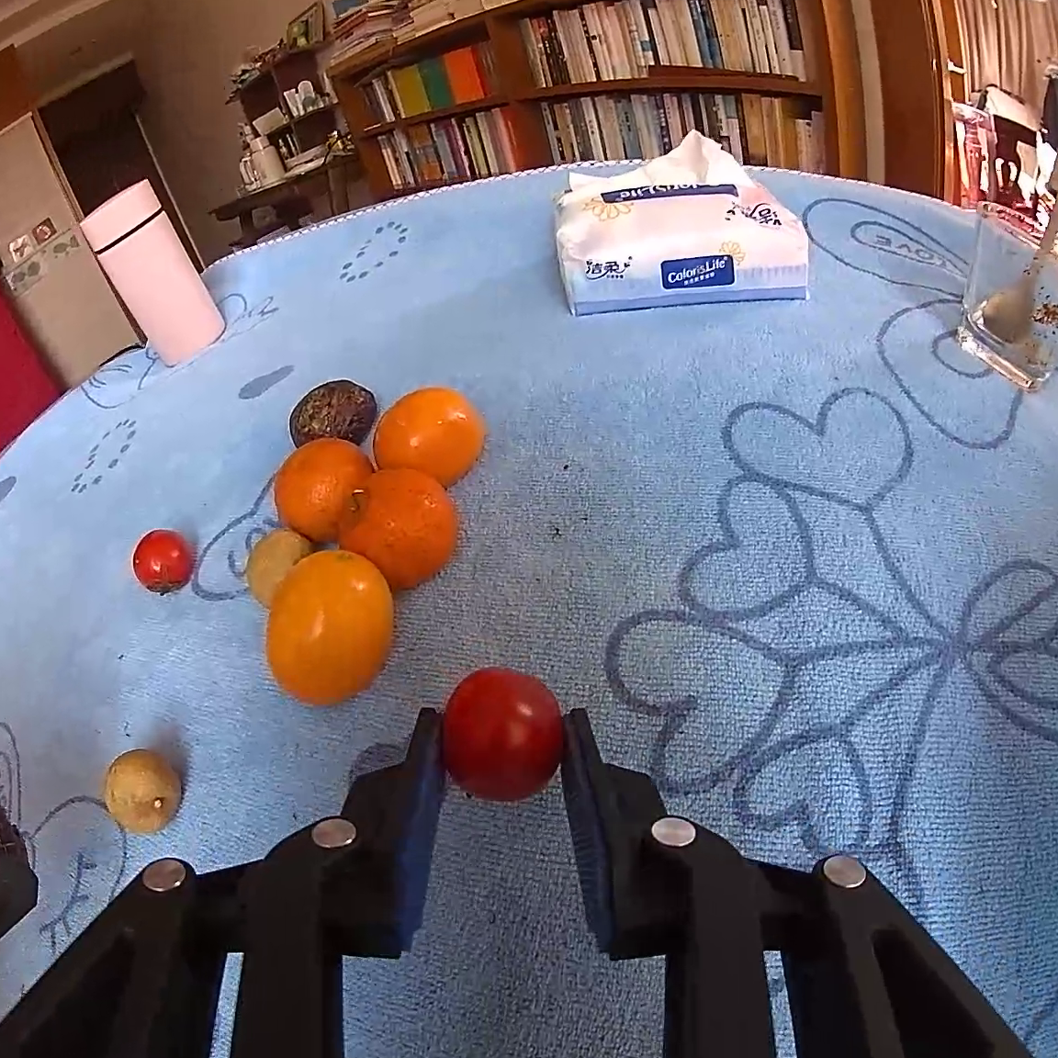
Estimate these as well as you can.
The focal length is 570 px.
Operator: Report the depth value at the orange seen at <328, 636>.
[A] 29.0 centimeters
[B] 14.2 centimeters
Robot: [B] 14.2 centimeters
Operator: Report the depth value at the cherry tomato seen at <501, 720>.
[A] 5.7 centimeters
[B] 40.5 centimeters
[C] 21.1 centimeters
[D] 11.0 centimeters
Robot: [D] 11.0 centimeters
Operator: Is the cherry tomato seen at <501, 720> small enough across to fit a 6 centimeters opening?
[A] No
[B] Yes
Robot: [B] Yes
